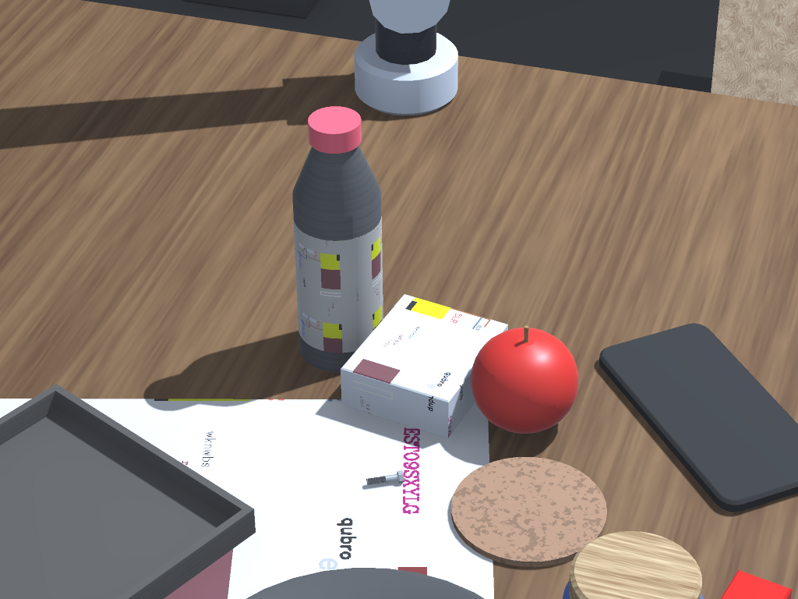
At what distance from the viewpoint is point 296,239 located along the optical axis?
1201 mm

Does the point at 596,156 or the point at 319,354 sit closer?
the point at 319,354

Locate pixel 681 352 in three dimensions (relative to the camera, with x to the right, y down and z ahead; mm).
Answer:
(170, 32, 1240)

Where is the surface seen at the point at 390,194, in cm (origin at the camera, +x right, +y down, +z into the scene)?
(-0.6, -7.1, 139.5)

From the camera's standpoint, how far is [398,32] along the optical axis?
144.0 cm

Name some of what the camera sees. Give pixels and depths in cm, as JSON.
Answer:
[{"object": "coaster", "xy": [528, 511], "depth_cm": 113.2}, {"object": "box", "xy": [418, 365], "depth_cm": 119.8}]

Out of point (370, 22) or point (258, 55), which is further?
point (370, 22)

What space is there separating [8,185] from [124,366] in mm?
225

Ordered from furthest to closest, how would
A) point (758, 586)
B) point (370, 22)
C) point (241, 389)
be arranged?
1. point (370, 22)
2. point (241, 389)
3. point (758, 586)

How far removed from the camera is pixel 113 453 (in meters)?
1.175

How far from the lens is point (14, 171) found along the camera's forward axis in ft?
4.667

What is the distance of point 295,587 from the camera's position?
1066 millimetres

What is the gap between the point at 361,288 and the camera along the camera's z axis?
120.7 cm

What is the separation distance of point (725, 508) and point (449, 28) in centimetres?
240.5

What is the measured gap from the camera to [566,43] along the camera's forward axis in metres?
3.426

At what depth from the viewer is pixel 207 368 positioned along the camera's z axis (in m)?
1.244

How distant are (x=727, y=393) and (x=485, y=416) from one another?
0.145 meters

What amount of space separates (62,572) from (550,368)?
0.955 feet
